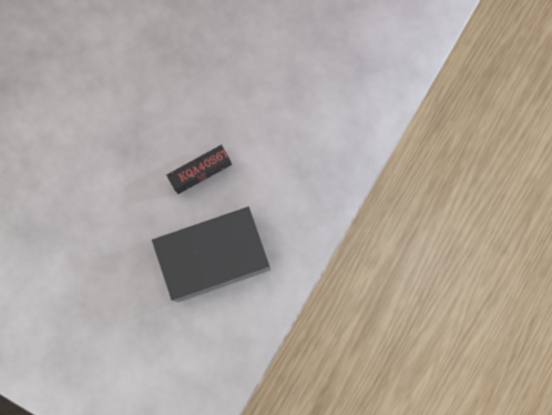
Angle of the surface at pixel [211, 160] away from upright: 89°
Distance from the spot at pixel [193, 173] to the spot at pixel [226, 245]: 83 mm
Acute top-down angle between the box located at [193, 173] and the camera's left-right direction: 29°
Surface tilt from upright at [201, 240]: 90°
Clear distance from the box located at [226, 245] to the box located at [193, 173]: 42 mm
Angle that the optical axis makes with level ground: 79°
